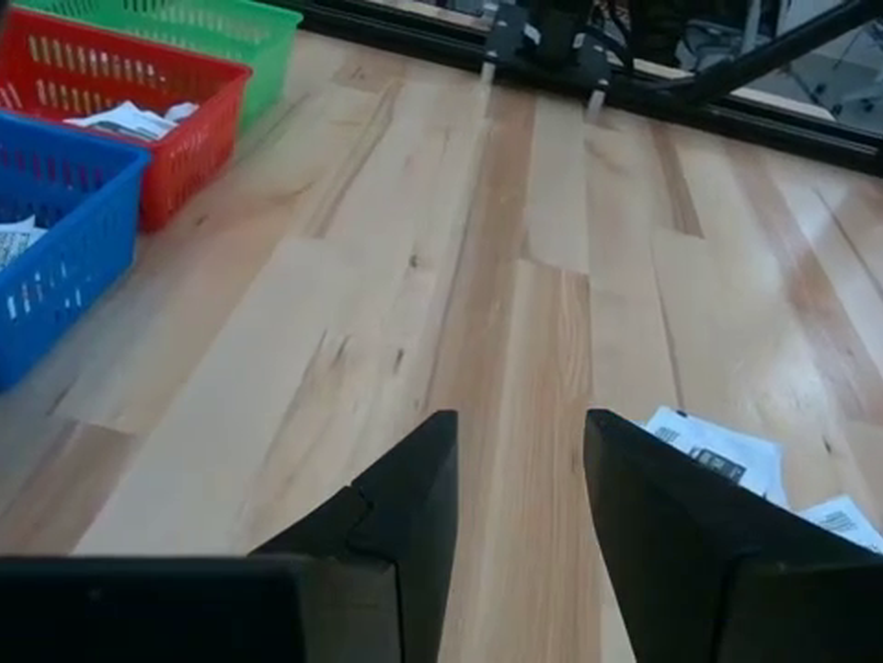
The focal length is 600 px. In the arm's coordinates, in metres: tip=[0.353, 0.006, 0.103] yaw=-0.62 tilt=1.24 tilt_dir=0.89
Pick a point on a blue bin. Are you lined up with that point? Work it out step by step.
Blue bin: pixel (11, 166)
Going straight down, the gripper lands: below the image
Gap right in the image ~ -0.212 m
Gap up in the image ~ 0.183 m
Image right, in the arm's axes = (cos(yaw), sin(yaw)) = (cos(-0.62), sin(-0.62)) = (0.814, -0.581)
Image up, in the arm's axes = (-sin(yaw), cos(yaw)) = (0.581, 0.814)
Move = gap right * image right + gap up * image up = -0.212 * (0.814, -0.581) + 0.183 * (0.581, 0.814) = (-0.066, 0.272) m
New position = tip + move = (0.353, 0.006) + (-0.066, 0.272) = (0.287, 0.278) m
Length of the move = sqrt((-0.066)**2 + 0.272**2) = 0.280 m
Lined up (within 0.02 m)? 0.280 >= 0.02, so no
